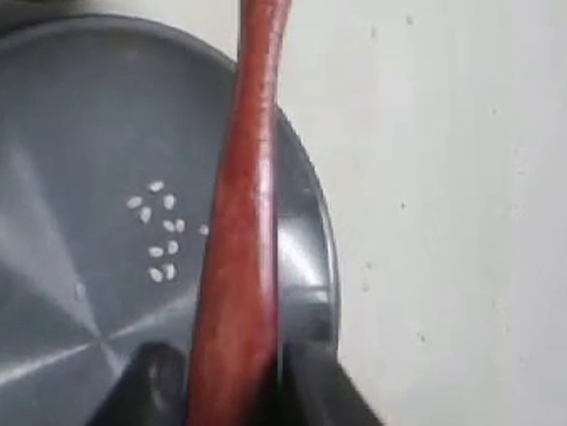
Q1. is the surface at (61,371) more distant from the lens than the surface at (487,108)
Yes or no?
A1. No

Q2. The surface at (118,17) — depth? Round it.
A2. About 25 cm

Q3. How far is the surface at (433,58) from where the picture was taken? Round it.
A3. About 40 cm

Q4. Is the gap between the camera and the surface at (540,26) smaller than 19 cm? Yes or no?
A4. No

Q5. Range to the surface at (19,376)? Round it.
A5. About 24 cm

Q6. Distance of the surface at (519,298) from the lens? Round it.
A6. About 47 cm

